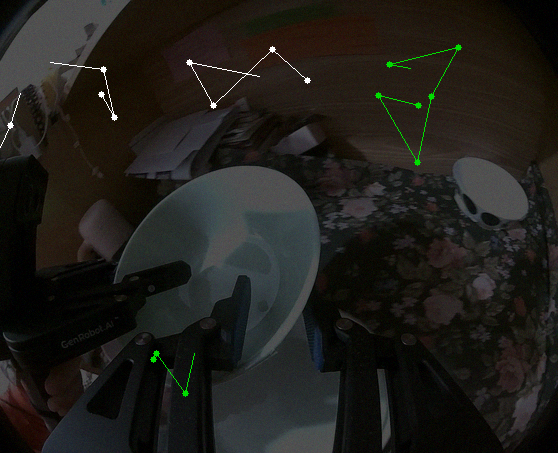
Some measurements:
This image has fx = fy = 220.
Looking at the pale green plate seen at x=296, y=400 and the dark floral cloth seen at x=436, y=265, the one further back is the dark floral cloth.
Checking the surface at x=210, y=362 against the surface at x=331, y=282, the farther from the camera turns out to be the surface at x=331, y=282.
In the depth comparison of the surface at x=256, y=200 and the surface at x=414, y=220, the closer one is the surface at x=256, y=200.
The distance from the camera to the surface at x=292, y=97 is 0.306 metres.
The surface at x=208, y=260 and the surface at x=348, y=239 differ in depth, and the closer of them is the surface at x=208, y=260.
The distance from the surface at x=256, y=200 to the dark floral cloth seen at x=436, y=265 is 0.215 metres.
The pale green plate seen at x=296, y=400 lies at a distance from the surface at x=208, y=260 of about 0.151 metres.
